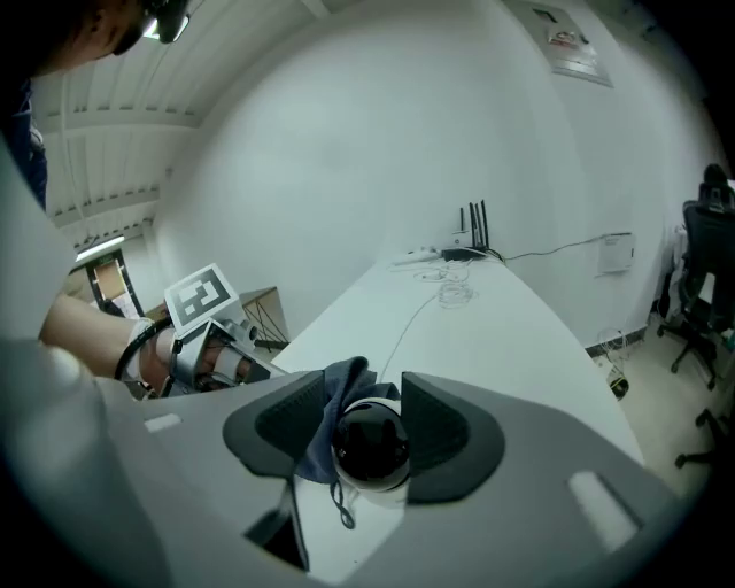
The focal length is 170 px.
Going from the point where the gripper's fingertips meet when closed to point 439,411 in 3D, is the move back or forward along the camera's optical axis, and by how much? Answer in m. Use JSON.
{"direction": "back", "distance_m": 0.048}

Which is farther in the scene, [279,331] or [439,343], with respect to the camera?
[279,331]

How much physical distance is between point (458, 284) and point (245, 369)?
523mm

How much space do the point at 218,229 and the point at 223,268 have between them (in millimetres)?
428

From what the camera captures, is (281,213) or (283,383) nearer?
(283,383)

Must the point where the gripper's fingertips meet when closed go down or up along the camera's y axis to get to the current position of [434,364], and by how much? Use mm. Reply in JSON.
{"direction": "down", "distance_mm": 69}

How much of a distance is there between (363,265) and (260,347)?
168.5 centimetres

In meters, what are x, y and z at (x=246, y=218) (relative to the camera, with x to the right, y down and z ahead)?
(-0.981, -0.577, 1.229)

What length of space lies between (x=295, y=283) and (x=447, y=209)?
1154 millimetres

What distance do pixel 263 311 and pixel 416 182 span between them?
5.199 ft

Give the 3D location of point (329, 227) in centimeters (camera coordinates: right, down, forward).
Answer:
(-22.4, -38.0, 105.4)

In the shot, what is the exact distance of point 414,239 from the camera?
92.6 cm

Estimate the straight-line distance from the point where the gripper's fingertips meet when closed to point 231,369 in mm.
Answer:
104

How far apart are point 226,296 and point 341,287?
1066mm

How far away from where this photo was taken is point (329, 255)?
1131 mm

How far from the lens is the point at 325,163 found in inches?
35.07

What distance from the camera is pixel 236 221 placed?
127.4 cm

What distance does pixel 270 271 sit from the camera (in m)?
1.360

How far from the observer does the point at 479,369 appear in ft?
0.710

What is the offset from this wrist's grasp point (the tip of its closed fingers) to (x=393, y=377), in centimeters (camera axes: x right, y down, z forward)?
(5.2, 8.7, 14.8)

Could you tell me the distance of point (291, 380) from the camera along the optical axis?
75mm

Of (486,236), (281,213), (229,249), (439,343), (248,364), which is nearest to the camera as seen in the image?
(248,364)

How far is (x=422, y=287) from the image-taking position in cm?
52.9

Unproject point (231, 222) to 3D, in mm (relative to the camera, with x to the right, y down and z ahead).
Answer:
(-1207, -599, 1298)

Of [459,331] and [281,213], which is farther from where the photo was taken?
[281,213]

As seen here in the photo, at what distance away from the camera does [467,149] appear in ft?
2.108

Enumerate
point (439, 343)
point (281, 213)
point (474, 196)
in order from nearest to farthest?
point (439, 343) < point (474, 196) < point (281, 213)
